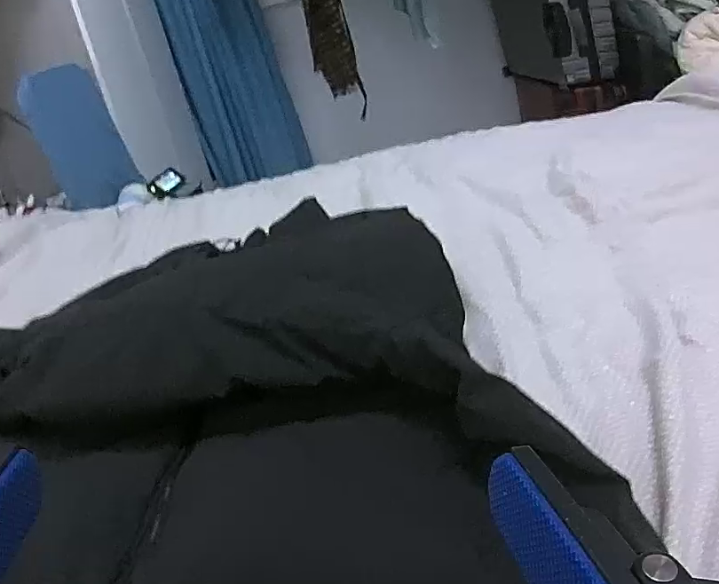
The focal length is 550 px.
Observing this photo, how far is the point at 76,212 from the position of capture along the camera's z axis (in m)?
1.118

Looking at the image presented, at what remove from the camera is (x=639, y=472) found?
293mm

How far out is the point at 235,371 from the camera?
34.4 centimetres

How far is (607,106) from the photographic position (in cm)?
178.2

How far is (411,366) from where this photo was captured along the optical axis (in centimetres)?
32.4

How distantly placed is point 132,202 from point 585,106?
1.555m

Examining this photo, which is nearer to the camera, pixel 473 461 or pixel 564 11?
pixel 473 461

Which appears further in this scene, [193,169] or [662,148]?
[193,169]

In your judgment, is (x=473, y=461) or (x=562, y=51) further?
(x=562, y=51)

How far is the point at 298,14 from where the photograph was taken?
6.921ft

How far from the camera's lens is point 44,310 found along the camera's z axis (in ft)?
2.234

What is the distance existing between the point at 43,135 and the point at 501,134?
3.268 ft

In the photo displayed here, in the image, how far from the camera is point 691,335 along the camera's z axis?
1.230 feet

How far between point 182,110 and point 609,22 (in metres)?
1.704

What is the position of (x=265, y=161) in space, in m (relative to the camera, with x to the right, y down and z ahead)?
(-0.398, -0.568, 2.307)

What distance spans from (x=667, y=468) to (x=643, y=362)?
0.342 feet

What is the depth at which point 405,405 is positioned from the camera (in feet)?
1.151

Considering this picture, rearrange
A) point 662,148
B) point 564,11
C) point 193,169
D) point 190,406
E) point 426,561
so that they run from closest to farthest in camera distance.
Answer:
point 426,561 → point 190,406 → point 662,148 → point 564,11 → point 193,169

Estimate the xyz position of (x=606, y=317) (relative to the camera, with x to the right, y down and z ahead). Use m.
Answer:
(0.213, 0.021, 0.434)

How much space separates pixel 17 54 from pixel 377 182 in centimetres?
127.9

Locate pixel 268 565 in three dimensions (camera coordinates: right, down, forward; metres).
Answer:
(-0.039, 0.132, 0.236)

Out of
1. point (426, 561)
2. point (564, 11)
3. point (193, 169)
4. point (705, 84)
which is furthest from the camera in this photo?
point (193, 169)

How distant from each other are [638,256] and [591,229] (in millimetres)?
77
